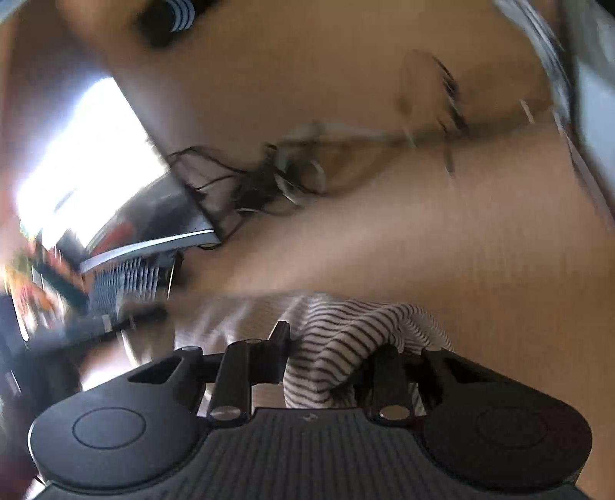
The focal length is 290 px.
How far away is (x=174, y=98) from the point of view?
0.360m

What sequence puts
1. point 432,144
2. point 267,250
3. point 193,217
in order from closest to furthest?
point 193,217
point 432,144
point 267,250

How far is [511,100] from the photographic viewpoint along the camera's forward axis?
8.97 inches

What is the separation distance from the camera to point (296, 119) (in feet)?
1.137

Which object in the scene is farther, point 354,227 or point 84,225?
point 84,225

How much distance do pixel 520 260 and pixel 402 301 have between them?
0.107 m

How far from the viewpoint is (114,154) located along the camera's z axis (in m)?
0.224

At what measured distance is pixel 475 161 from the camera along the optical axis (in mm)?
269

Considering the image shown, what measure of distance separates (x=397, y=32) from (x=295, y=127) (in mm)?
186

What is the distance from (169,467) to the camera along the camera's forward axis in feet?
0.119

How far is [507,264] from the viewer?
7.66 inches

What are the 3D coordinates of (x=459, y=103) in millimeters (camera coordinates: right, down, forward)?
(164, -178, 258)

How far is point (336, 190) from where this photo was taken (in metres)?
0.356

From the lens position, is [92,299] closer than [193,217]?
No

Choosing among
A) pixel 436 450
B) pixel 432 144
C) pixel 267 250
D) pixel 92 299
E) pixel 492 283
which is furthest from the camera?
pixel 92 299

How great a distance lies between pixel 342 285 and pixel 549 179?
0.243m

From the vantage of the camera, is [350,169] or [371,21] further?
[350,169]

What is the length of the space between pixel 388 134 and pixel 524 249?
209 millimetres

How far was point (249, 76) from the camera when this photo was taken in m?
0.309

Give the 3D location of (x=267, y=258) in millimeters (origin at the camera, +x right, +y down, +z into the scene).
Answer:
(-55, -4, 346)

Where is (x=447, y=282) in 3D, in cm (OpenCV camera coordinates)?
(10.9, 1.7, 21.6)

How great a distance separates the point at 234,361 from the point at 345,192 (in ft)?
0.970

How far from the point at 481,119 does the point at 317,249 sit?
247 mm
